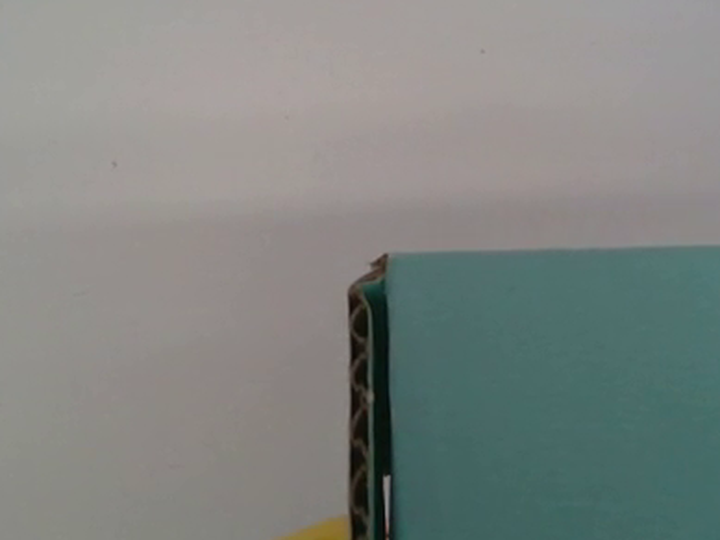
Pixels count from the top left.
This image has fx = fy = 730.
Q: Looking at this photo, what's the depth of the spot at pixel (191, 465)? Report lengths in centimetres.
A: I'd estimate 23.8 cm.
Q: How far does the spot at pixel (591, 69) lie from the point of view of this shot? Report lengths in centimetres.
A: It's roughly 39.5 cm from the lens.
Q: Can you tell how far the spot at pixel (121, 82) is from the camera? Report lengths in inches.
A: The depth is 13.5 in.
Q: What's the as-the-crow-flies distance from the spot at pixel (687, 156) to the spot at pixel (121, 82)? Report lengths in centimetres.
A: 27.9 cm or so.
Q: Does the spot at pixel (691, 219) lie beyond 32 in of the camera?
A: No
